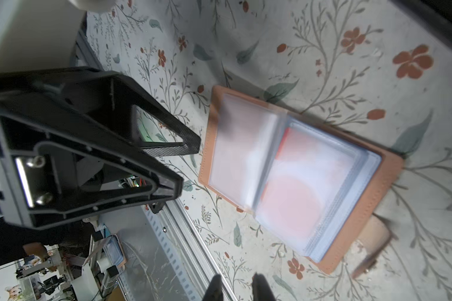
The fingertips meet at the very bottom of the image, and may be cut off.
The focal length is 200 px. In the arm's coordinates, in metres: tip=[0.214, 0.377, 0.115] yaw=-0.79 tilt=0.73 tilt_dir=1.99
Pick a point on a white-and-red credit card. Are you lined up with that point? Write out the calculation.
White-and-red credit card: at (298, 184)
Where the gripper would land if lowered straight down: (306, 219)
Error right in the picture ≈ -0.009 m
Error up in the picture ≈ 0.026 m
Picture right, in the arm's axes = (cos(yaw), sin(yaw)) = (cos(-0.79), sin(-0.79)) = (0.704, -0.710)
Picture up, in the arm's axes = (-sin(yaw), cos(yaw)) = (0.710, 0.704)
Move = error right × picture right + error up × picture up = -0.009 × (0.704, -0.710) + 0.026 × (0.710, 0.704) = (0.012, 0.025) m
Goal = tip + move = (0.214, 0.377) + (0.012, 0.025) = (0.226, 0.402) m
Distance to move = √(0.012² + 0.025²) = 0.028 m
Lined up (within 0.02 m)? 0.028 ≥ 0.02, so no
